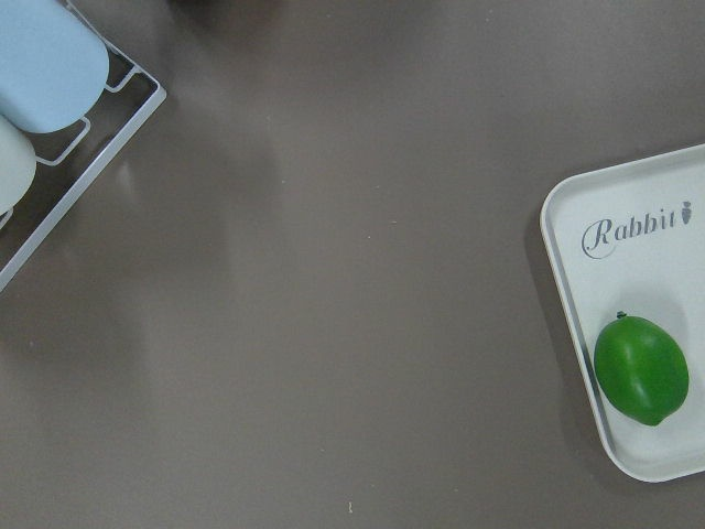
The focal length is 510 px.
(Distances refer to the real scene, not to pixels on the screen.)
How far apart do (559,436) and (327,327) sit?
0.602 feet

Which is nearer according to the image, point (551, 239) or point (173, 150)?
point (551, 239)

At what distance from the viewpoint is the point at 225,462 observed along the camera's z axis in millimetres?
370

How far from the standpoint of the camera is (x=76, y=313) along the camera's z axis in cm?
38.5

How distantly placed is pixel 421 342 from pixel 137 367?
211 millimetres

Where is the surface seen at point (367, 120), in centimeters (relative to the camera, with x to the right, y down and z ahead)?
(1.1, -11.4, 39.6)

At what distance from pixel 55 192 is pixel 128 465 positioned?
21.4 centimetres

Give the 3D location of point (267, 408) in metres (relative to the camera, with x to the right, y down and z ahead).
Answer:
(-0.063, 0.103, 0.373)

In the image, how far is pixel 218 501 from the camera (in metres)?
0.367

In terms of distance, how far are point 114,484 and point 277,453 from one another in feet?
0.395

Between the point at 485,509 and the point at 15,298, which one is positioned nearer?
the point at 485,509

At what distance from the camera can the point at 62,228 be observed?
0.392 meters

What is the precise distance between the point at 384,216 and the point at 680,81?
0.829 feet

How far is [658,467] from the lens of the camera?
360 mm

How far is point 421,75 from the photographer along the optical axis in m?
0.399

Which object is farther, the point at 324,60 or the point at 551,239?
the point at 324,60

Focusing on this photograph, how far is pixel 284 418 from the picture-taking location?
1.221 feet

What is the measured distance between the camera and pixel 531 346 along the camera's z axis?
37.4 cm

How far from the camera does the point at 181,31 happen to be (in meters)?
0.408

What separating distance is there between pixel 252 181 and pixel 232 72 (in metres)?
0.090

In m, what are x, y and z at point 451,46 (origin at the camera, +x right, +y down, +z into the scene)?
(0.077, -0.173, 0.402)
